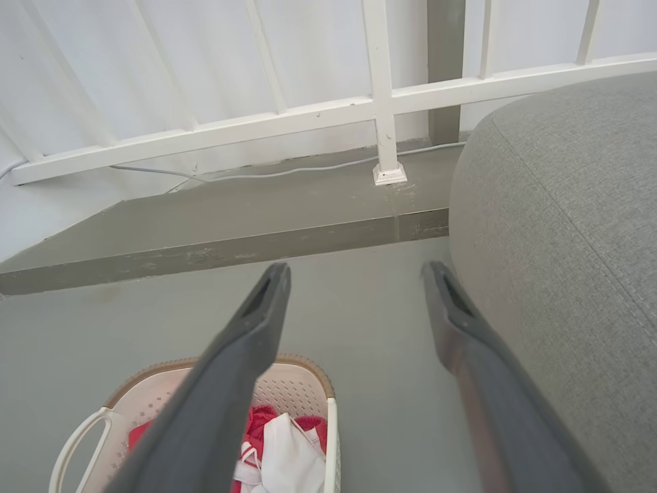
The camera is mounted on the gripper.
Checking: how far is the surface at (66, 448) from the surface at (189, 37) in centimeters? approx. 85.3 cm
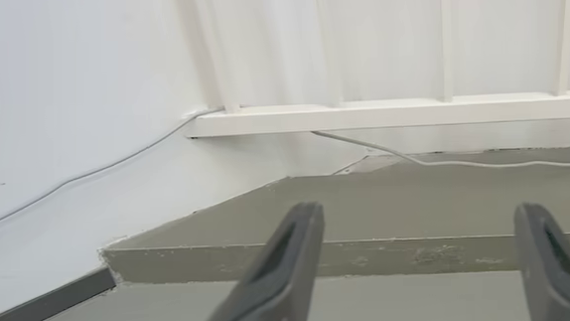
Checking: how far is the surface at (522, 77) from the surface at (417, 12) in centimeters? approx. 22.7 cm
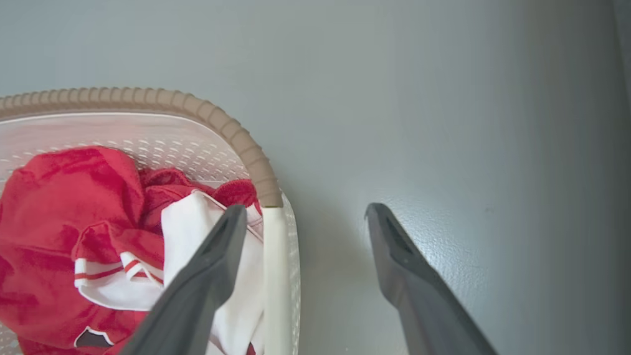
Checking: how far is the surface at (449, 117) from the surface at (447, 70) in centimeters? approx. 4.2 cm
